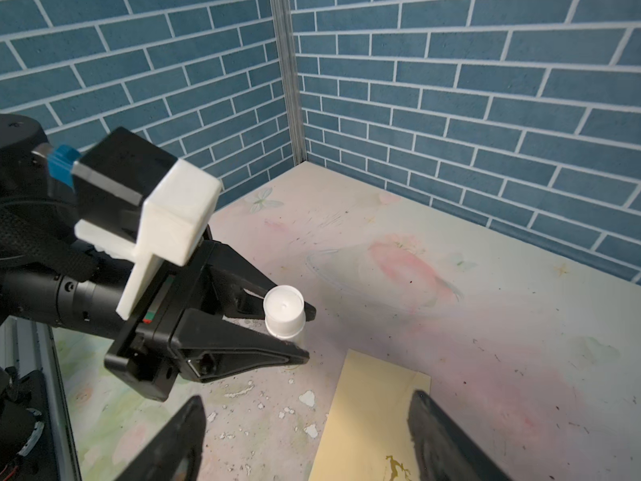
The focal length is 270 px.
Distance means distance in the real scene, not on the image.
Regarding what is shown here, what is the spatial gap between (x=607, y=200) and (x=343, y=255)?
405 mm

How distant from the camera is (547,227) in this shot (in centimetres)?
51.3

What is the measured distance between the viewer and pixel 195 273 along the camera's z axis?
164mm

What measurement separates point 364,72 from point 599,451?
2.188ft

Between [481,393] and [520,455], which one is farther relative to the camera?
[481,393]

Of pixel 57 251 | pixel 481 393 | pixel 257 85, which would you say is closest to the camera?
pixel 57 251

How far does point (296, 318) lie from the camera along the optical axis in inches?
5.99

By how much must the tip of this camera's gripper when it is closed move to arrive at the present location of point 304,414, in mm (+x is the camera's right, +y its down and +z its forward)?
(-14, 151, 240)

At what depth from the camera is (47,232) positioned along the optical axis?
0.142m

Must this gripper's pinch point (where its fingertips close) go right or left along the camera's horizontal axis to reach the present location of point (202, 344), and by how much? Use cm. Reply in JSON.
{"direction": "left", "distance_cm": 5.7}

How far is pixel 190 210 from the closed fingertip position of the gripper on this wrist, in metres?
0.079

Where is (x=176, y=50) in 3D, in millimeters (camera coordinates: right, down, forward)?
(-299, -366, 556)

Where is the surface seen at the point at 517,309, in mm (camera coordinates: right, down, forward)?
(294, 97, 424)

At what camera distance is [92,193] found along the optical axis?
0.094 m

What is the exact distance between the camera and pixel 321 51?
67.1 cm

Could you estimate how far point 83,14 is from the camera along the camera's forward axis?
442mm

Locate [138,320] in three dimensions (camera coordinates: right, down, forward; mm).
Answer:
(-101, 42, 142)

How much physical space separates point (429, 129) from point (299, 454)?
0.574 m

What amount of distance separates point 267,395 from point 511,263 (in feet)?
1.482

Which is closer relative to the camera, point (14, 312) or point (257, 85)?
point (14, 312)

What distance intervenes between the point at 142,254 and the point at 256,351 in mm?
82

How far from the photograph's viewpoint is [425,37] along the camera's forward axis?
1.661 ft

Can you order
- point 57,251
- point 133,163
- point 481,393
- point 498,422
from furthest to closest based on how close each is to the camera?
point 481,393, point 498,422, point 57,251, point 133,163

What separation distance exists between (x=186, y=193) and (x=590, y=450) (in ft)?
1.462

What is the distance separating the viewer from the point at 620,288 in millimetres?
437

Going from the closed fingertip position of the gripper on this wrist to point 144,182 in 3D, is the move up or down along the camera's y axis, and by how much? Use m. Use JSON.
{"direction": "up", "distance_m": 0.075}

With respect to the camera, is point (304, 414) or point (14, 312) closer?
point (14, 312)
